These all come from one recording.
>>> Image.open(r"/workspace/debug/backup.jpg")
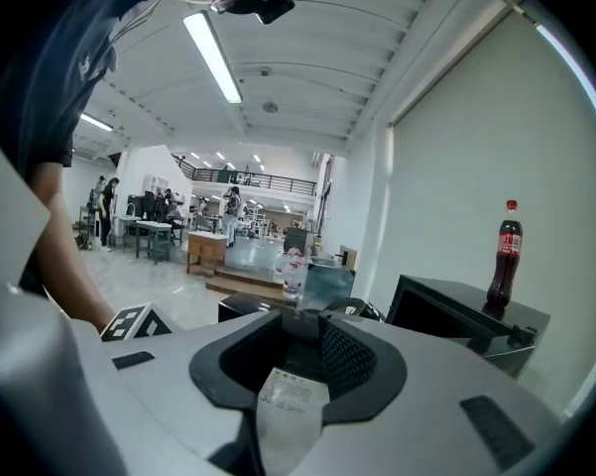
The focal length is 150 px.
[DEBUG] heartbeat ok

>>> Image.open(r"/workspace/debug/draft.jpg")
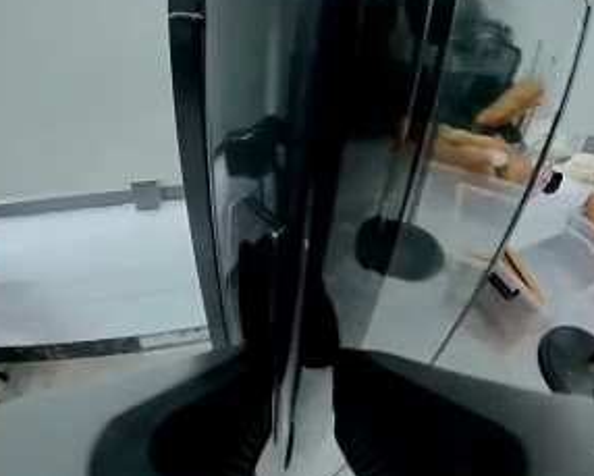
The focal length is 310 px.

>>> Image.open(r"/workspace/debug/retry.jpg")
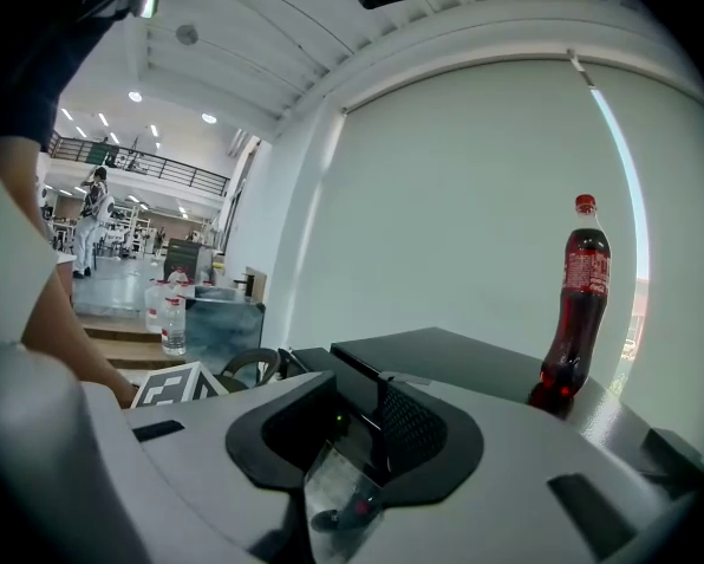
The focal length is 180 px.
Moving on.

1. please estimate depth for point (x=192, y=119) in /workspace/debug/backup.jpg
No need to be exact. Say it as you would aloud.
Two hundred twenty-one centimetres.
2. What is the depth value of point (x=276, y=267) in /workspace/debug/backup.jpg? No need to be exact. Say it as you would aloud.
Two hundred thirty centimetres.
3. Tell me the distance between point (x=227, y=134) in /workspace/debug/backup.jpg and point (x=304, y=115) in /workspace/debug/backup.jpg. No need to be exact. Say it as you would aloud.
One hundred sixty-two centimetres.
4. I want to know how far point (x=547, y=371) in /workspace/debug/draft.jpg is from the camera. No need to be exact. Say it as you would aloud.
Ninety-one centimetres.
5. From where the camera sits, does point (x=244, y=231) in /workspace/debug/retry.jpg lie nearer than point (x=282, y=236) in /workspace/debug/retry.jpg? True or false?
False.
